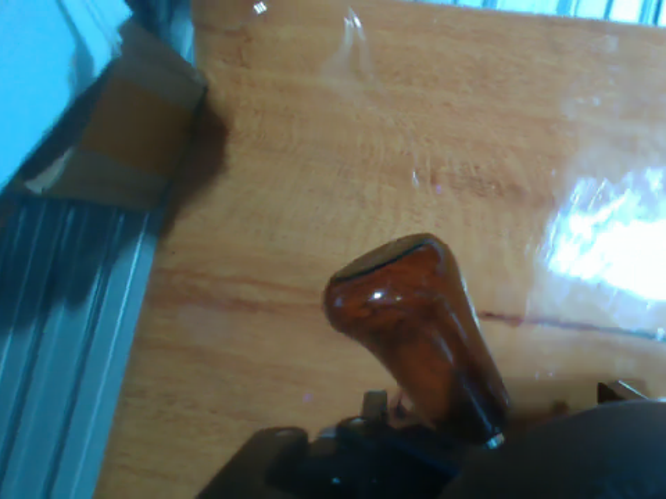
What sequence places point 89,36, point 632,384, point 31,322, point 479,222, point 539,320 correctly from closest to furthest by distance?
point 89,36 → point 632,384 → point 539,320 → point 479,222 → point 31,322

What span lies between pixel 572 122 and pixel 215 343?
0.876 feet

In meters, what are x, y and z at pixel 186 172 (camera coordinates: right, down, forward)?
(-0.104, -0.055, 0.460)

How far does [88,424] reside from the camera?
45.2cm

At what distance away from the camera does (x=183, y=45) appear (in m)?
0.47

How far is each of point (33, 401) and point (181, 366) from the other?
4.93 inches

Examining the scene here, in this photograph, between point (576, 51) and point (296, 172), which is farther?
point (296, 172)

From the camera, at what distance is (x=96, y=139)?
0.35 meters

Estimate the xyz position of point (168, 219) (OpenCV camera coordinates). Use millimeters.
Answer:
(-116, -21, 459)

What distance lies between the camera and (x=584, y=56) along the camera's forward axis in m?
0.37

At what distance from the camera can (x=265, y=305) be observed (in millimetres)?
418

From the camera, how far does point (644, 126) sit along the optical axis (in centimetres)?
35.1

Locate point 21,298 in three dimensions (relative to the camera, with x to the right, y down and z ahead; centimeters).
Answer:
(-23.5, 3.7, 49.8)

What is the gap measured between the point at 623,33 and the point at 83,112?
1.013 ft

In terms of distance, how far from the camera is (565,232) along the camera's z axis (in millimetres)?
356

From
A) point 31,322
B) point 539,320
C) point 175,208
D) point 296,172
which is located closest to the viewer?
point 539,320

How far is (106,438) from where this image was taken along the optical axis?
1.452 ft

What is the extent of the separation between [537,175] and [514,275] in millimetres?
62

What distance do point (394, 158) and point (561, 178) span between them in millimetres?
105

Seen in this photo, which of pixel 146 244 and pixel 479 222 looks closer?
pixel 479 222

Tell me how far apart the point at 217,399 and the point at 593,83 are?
0.31 metres

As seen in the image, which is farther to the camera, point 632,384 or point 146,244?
point 146,244

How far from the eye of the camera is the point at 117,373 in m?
0.45
